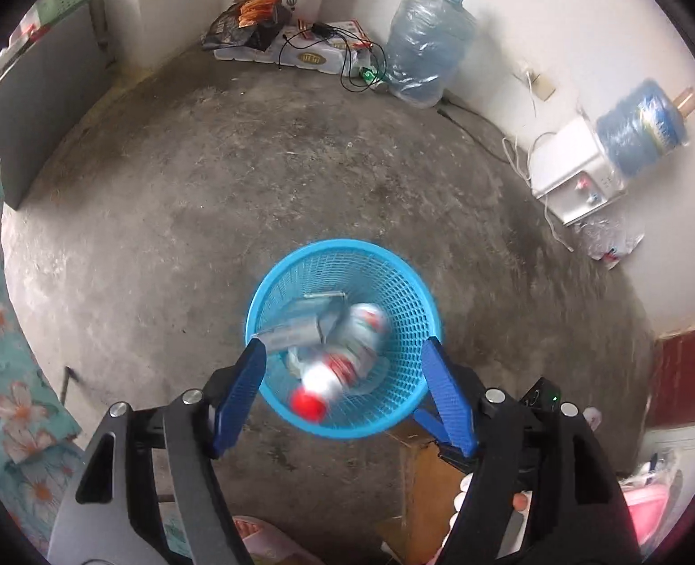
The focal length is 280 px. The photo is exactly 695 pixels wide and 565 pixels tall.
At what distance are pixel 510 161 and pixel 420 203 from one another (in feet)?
1.877

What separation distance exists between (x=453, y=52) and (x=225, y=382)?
99.8 centimetres

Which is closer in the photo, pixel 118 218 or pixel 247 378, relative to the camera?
pixel 247 378

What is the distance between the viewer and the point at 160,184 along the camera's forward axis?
51.4cm

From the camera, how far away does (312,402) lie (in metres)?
0.301

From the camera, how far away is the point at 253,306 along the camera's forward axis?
0.309m

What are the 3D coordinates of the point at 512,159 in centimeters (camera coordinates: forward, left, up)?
(90.0, -67.9, 49.7)

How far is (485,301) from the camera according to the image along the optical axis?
0.677 m

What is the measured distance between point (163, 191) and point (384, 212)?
1.762 ft

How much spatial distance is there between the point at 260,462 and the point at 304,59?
43.87 inches

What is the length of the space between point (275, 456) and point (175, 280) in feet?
1.347

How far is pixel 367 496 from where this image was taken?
485mm

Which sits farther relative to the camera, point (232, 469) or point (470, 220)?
point (470, 220)

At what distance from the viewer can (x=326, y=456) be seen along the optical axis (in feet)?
1.602

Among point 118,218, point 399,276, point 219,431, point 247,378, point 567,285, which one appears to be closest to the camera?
point 219,431

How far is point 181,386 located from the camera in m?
0.443

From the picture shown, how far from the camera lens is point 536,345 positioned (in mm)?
705

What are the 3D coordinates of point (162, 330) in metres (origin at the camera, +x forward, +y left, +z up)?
(0.455, 0.368, -0.098)

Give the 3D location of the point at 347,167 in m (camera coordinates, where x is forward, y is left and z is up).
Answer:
(0.655, -0.002, 0.291)

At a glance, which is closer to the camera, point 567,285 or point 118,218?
point 118,218

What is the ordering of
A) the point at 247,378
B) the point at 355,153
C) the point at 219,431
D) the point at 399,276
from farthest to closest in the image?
1. the point at 355,153
2. the point at 399,276
3. the point at 247,378
4. the point at 219,431

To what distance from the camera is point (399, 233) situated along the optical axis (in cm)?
64.6

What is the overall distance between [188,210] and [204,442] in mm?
589
